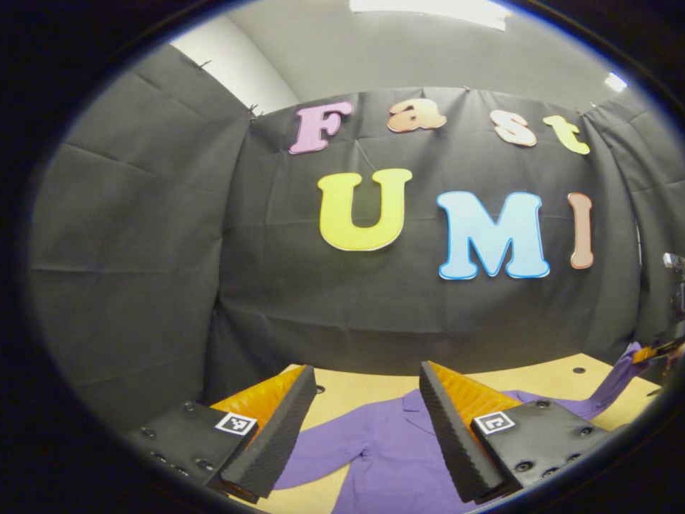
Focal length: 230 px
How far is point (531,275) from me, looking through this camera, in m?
It's about 0.555 m away.
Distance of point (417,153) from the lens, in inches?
Point (417,153) sits about 29.8 in away.
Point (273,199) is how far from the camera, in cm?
It's 91.6 cm away.
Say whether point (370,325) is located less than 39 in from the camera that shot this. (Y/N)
Y.
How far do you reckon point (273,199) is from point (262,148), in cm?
Approximately 37.9 cm.
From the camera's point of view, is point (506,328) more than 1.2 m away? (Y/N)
N.
